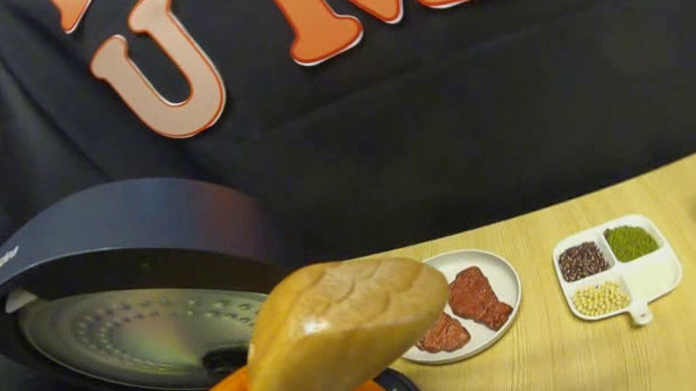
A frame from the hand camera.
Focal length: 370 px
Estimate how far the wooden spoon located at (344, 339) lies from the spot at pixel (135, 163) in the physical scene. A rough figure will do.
35 in
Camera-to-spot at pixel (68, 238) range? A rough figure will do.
4 in
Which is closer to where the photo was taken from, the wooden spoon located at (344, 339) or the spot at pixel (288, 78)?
the wooden spoon located at (344, 339)
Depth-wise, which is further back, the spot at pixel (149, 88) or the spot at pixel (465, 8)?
the spot at pixel (149, 88)
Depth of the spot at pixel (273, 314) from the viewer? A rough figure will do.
3 in
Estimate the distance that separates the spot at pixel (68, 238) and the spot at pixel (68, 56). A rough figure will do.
34 in
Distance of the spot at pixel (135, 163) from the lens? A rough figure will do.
31 in
